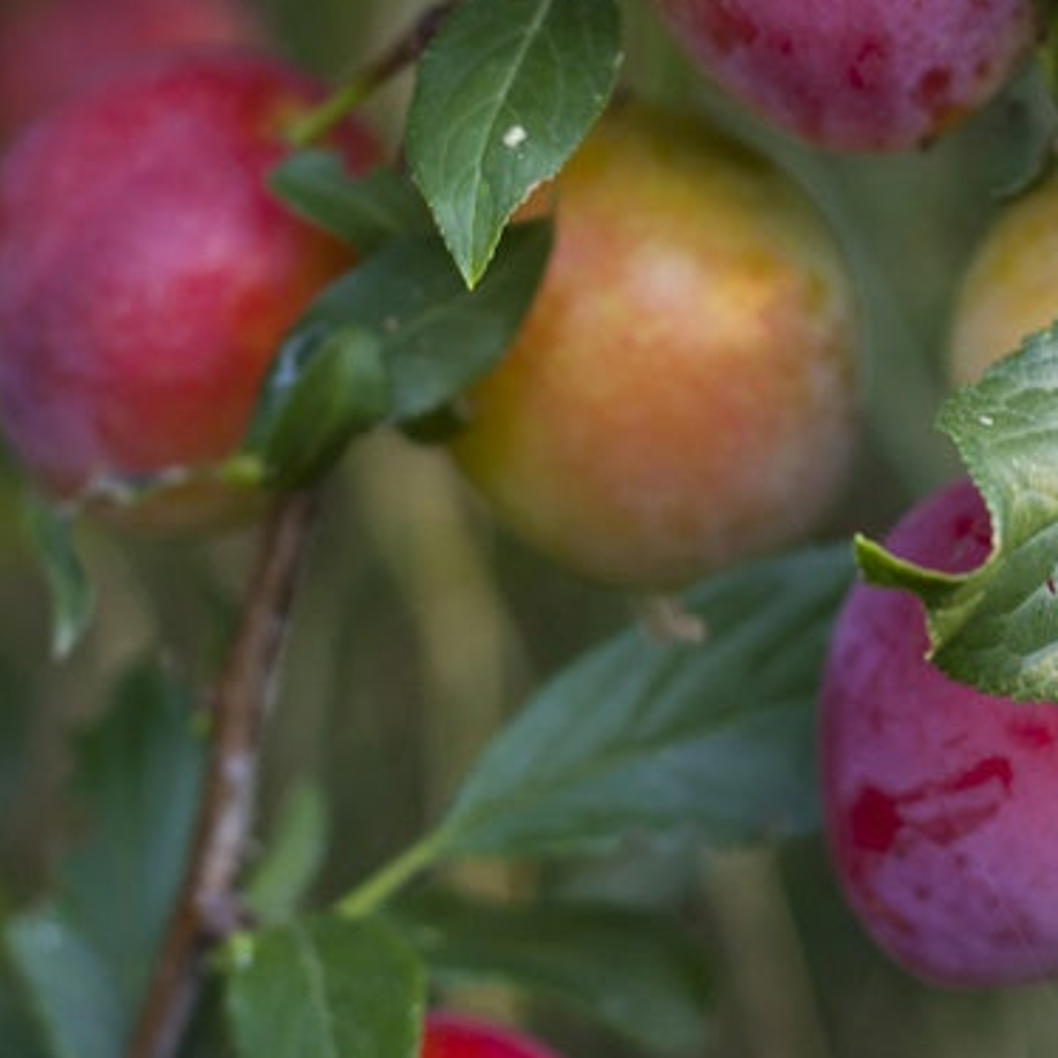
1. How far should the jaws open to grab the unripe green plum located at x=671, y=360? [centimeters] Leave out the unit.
2.9
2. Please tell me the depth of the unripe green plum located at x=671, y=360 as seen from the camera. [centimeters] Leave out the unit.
36.8
